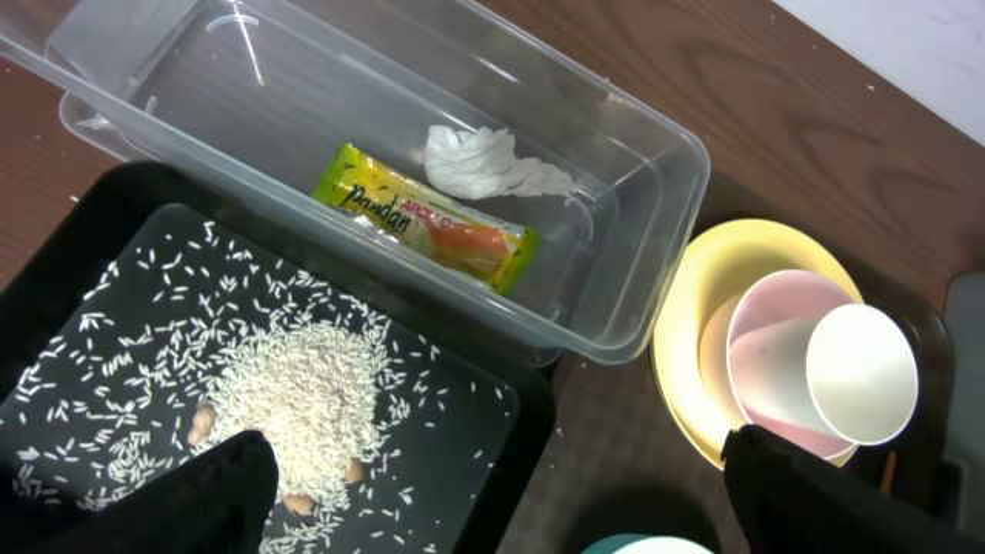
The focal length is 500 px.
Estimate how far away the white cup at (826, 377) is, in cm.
26.0
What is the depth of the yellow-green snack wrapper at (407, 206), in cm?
30.1
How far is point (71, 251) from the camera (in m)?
0.260
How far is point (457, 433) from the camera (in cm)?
30.4
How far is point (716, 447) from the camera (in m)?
0.337
